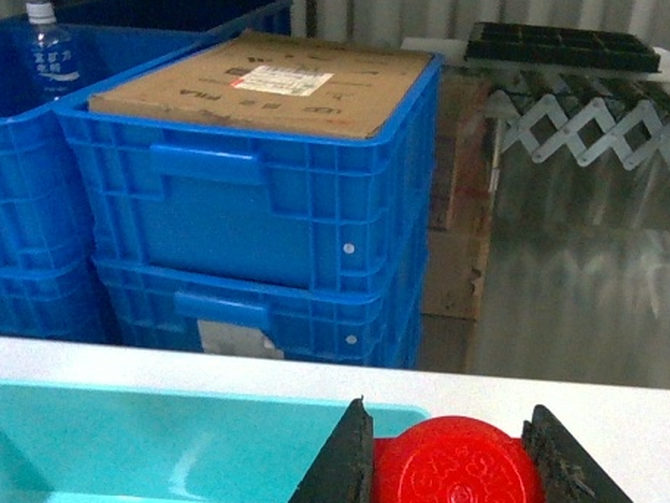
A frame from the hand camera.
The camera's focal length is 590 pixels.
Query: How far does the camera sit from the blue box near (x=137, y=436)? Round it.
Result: Depth: 0.41 m.
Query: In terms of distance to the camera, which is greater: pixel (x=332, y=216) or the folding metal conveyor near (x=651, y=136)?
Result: The folding metal conveyor near (x=651, y=136).
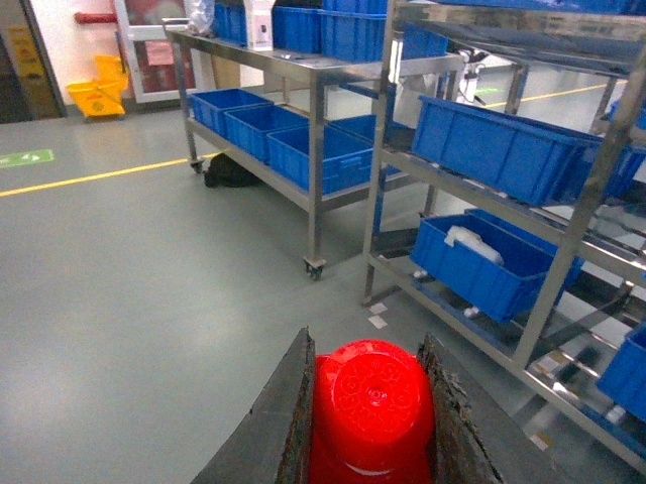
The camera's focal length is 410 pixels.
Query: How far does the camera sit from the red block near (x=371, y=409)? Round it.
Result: Depth: 0.08 m.
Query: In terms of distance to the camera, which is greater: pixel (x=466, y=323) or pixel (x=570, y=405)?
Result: Pixel (x=466, y=323).
